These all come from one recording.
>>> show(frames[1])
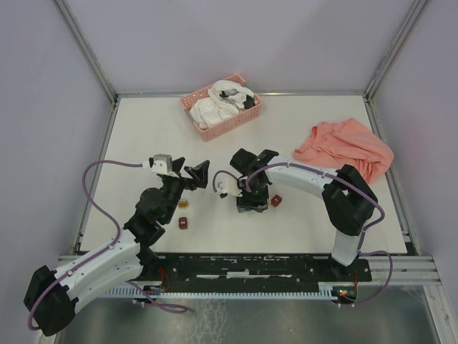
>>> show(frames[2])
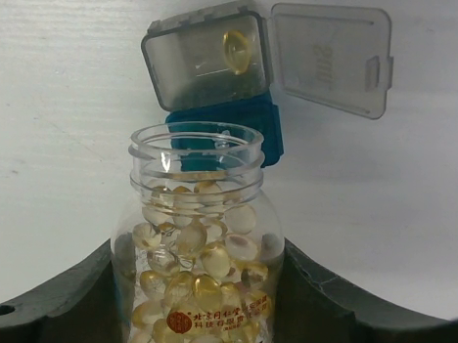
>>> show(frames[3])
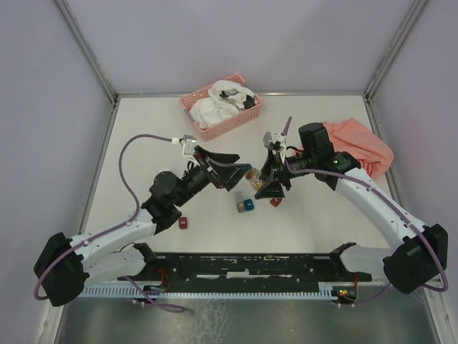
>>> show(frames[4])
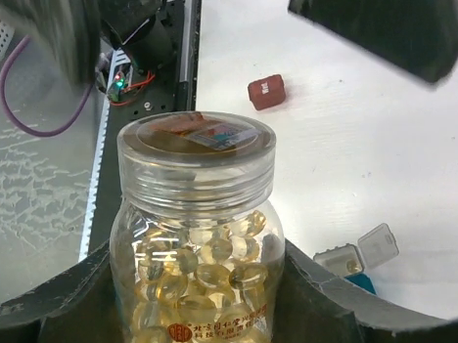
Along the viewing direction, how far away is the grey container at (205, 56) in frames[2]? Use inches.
About 4.9 inches.
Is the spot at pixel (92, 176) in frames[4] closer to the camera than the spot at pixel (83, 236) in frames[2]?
No.
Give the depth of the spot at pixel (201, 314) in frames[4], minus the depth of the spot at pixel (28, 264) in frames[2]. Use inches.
-5.0 inches.
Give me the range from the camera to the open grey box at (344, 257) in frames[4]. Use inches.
About 13.2 inches.
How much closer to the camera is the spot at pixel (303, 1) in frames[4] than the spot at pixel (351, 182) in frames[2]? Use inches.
1.1 inches.
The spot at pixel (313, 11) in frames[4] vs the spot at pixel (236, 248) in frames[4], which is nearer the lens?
The spot at pixel (236, 248) in frames[4].
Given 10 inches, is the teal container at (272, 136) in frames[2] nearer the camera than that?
Yes.
